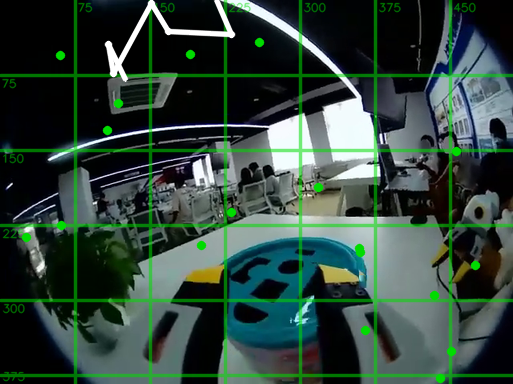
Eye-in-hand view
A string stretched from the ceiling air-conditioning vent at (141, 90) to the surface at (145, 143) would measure 3.38 metres.
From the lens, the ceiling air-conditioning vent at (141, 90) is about 1.43 metres away.
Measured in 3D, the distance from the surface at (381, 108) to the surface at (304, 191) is 3.94 metres.
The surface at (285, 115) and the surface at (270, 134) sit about 0.96 metres from each other.
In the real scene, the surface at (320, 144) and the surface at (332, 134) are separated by 0.49 metres, point to point.
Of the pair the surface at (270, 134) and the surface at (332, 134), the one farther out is the surface at (270, 134).
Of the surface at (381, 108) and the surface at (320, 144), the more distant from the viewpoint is the surface at (320, 144).
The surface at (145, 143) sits 4.07 metres from the camera.
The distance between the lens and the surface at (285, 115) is 5.08 metres.
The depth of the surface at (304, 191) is 4.58 metres.
